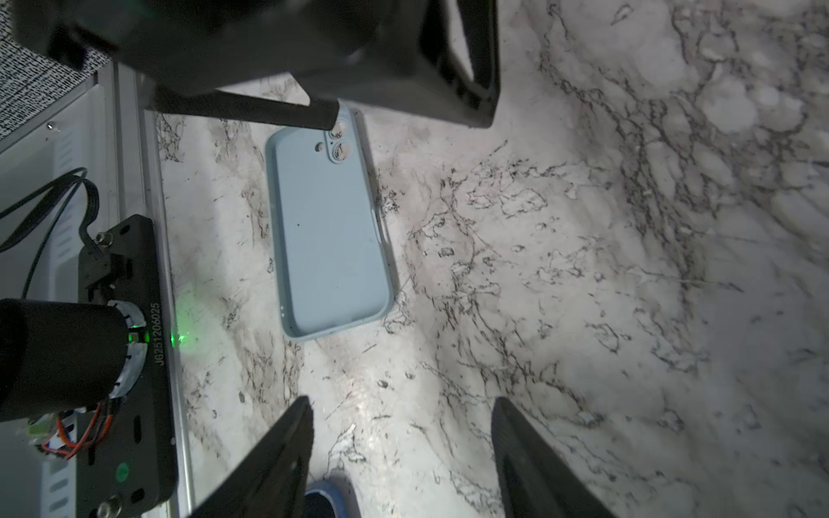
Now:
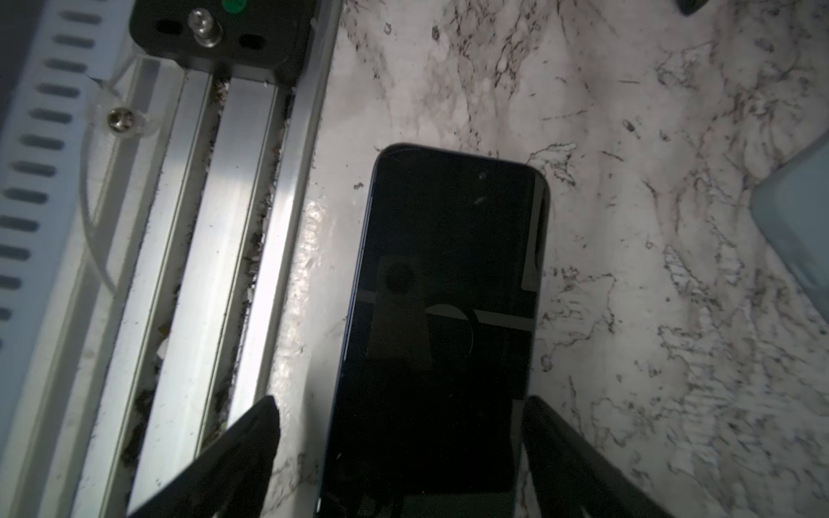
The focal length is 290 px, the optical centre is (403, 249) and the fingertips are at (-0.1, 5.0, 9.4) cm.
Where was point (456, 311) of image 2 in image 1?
out of view
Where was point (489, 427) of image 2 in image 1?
out of view
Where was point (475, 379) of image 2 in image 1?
out of view
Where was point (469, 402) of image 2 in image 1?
out of view
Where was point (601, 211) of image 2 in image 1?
[392, 470]
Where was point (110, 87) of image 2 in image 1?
out of view
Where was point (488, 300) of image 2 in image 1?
out of view
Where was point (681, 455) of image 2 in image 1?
out of view
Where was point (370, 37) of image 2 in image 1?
[206, 427]
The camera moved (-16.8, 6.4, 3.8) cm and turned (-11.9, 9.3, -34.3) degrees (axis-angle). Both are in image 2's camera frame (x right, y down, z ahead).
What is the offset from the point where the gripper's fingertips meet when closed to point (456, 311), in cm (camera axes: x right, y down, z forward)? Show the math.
Same point in image 1: out of view, so can't triangulate
Depth by eye ~ 10.7 cm
Right of the camera ~ 2.0 cm
Down from the camera ~ 2.1 cm
Offset = (right, down, depth) - fingertips = (2.0, 2.1, 10.7) - (-0.1, 5.0, 9.4) = (2.1, -2.9, 1.3) cm
Between the fingers? no
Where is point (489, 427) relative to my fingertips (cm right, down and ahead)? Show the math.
Same point in image 1: out of view, so can't triangulate
Depth by eye ~ 10.4 cm
Right of the camera ~ 3.1 cm
Down from the camera ~ 6.0 cm
Offset = (right, down, depth) - fingertips = (3.1, 6.0, 10.4) - (-0.1, 5.0, 9.4) = (3.2, 1.0, 1.0) cm
Between the fingers? maybe
